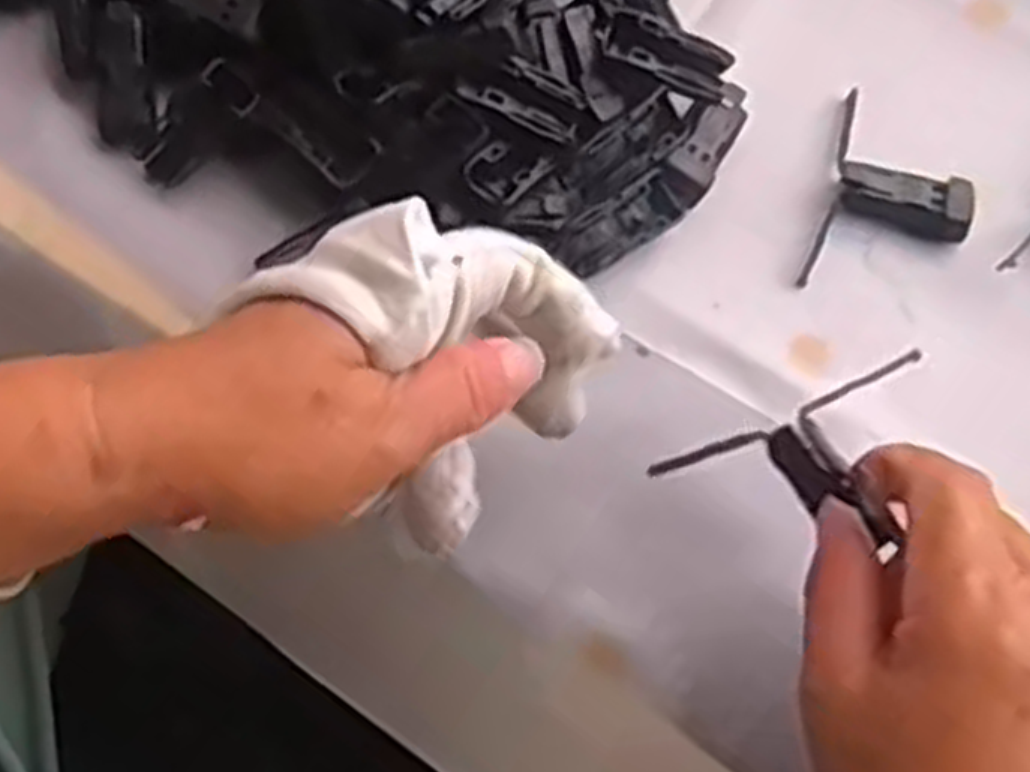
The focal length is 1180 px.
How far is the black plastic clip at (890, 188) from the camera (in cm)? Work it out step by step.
Edge pixels: (857, 90), (797, 287)
True size ≈ 7.5 cm
Size in pixels = √((857 − 797)² + (287 − 90)²) = 206 px
Distance = focal length × true size ÷ size in pixels = 1180 × 7.5 ÷ 206 = 43.0 cm
